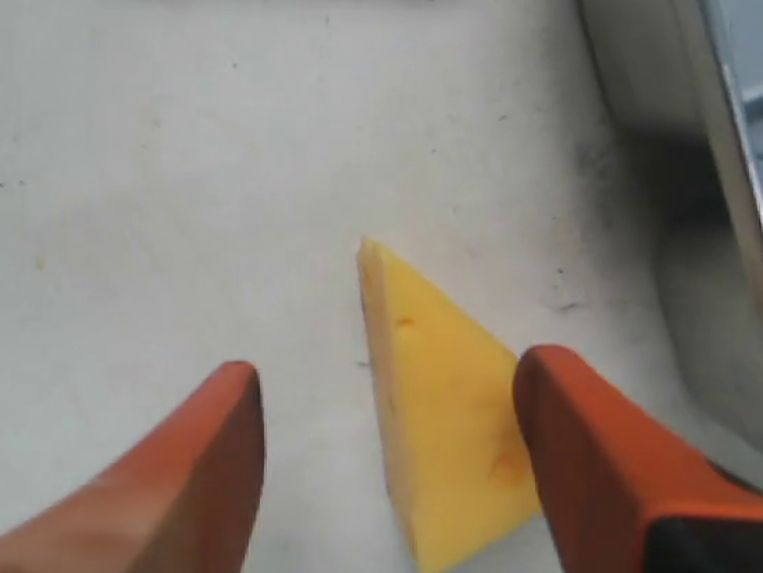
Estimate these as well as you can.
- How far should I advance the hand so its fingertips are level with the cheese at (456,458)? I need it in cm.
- 1.5 cm
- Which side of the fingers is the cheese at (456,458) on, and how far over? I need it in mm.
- 12 mm to the right
